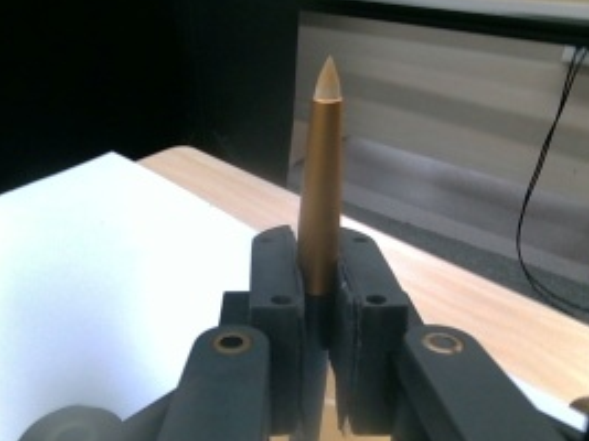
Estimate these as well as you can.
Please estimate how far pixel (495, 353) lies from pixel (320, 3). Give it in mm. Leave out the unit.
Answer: 990
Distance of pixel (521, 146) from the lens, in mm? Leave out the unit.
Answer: 1315
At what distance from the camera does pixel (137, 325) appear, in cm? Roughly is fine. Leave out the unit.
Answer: 33
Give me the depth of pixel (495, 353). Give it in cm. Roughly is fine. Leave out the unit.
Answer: 34
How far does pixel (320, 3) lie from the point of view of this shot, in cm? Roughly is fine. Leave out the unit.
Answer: 112
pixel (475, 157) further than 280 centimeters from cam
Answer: no
